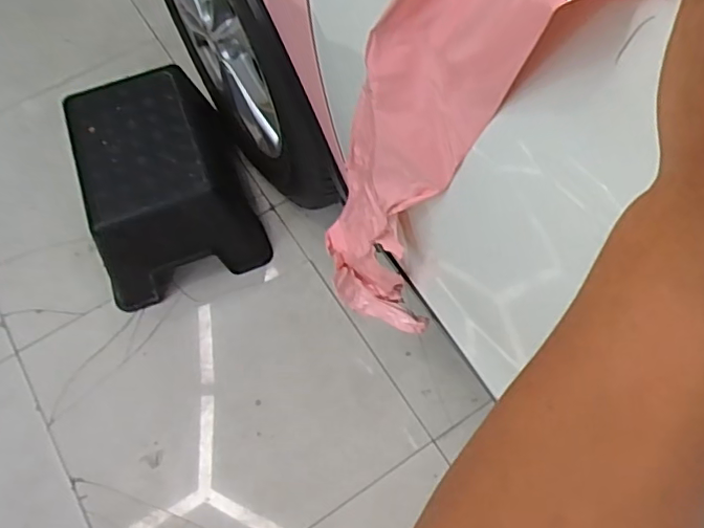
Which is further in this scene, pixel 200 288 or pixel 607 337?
pixel 200 288

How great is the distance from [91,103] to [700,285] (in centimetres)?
109.5

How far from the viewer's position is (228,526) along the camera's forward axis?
1010 mm

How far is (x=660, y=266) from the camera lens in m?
0.20

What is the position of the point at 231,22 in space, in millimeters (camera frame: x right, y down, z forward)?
(-195, -390, 938)

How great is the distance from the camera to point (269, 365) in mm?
1122

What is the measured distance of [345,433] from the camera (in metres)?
1.09

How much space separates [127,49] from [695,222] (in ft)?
5.15

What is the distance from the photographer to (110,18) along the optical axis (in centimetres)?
147.4

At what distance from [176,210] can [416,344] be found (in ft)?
1.67

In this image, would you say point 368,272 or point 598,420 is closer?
point 598,420

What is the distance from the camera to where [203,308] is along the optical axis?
1.13 metres

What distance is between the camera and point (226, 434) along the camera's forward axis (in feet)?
3.48

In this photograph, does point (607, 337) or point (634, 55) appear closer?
point (607, 337)

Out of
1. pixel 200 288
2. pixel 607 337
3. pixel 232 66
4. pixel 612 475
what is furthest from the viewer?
pixel 200 288

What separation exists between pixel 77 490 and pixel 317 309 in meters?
0.54

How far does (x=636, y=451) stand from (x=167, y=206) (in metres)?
0.92

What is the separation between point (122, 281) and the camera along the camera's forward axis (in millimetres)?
1067

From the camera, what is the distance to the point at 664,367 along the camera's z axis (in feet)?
0.59

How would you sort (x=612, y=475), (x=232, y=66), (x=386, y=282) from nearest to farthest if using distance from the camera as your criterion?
(x=612, y=475), (x=386, y=282), (x=232, y=66)

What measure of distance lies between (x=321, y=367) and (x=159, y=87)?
60.8cm

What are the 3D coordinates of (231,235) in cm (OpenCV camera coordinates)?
(-22.9, -5.5, 110.1)

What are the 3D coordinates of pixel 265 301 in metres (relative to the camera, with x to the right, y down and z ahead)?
(-0.174, 0.075, 1.170)
